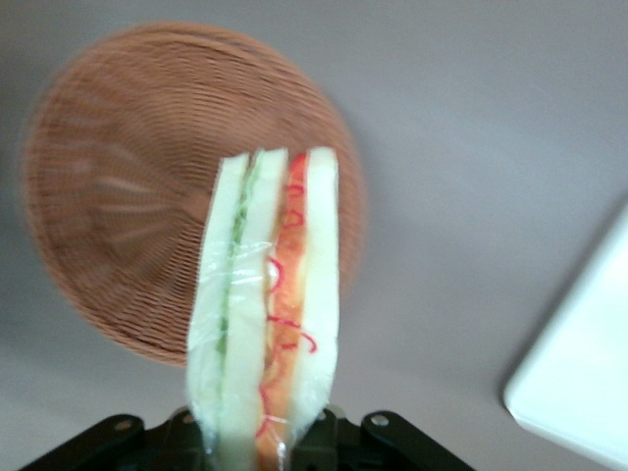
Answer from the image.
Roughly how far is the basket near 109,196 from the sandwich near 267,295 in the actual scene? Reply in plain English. Roughly 31.7 centimetres.
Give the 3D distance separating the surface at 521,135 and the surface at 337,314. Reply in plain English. Looks like 30.9 centimetres.
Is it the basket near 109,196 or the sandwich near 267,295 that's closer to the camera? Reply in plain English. That's the sandwich.
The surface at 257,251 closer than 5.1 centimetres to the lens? No
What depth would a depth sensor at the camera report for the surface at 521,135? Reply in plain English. 34.0 centimetres.
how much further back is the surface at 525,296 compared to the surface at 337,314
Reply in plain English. That's about 26.0 centimetres.
